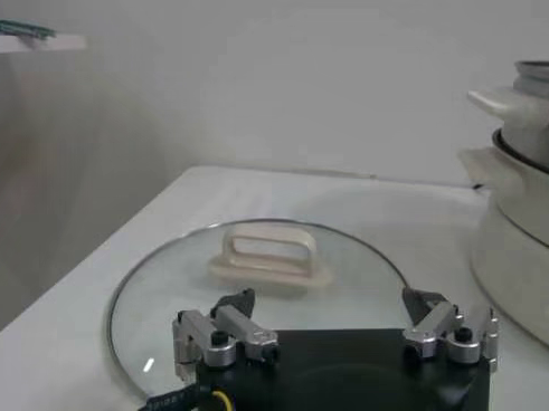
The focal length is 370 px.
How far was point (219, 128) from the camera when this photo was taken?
65.0cm

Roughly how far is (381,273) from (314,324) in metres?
0.106

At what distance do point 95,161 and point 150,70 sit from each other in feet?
0.688

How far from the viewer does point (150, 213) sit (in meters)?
0.515

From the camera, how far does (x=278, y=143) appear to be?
2.104ft

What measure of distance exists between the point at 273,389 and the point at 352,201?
0.446 metres

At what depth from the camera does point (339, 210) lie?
524mm

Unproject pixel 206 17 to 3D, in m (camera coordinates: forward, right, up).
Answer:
(0.577, -0.103, 0.289)

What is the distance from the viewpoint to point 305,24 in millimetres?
554

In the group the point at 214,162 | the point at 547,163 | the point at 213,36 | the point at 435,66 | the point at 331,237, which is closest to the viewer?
the point at 547,163

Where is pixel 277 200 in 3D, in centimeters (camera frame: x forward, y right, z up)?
(55.3, 0.7, 0.7)

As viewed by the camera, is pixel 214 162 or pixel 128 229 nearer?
pixel 128 229

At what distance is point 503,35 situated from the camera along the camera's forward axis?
0.505 metres

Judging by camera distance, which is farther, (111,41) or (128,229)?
(111,41)

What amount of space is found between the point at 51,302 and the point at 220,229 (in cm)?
18.8

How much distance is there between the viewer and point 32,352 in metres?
0.305

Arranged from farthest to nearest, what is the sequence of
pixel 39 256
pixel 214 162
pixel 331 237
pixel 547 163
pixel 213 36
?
pixel 39 256, pixel 214 162, pixel 213 36, pixel 331 237, pixel 547 163

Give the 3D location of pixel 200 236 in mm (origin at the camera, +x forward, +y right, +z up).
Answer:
(457, -88, -37)

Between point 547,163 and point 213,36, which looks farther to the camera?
point 213,36

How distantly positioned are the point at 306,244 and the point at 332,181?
1.049ft

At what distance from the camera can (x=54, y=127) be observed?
701mm

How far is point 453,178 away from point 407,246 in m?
0.241

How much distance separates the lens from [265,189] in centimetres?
59.0
